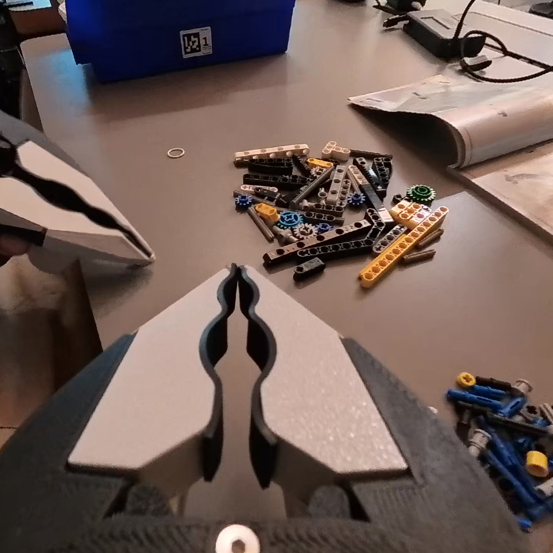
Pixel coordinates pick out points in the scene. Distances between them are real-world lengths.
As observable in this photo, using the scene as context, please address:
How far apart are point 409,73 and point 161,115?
312mm

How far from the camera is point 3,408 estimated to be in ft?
0.65

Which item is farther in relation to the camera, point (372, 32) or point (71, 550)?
point (372, 32)

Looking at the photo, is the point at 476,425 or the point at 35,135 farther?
the point at 35,135

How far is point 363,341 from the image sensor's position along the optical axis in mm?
216

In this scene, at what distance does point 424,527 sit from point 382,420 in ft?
0.07

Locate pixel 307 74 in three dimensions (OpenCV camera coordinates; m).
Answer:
(0.035, -0.254, 0.485)

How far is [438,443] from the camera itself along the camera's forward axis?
0.07 meters

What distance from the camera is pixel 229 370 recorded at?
198mm

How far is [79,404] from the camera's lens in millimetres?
70

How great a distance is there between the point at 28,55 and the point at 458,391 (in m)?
0.69

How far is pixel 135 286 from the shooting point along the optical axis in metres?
0.24

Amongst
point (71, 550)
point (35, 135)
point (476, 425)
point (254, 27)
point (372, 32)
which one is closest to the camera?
point (71, 550)

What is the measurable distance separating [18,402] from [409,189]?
32.4 centimetres

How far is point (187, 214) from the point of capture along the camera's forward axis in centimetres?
28.9

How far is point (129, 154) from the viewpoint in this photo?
0.35 meters

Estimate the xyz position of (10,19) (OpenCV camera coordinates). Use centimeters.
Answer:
(-44.0, -41.9, 57.8)

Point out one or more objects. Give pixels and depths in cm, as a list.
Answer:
- blue bin (182, 11): 43.8 cm
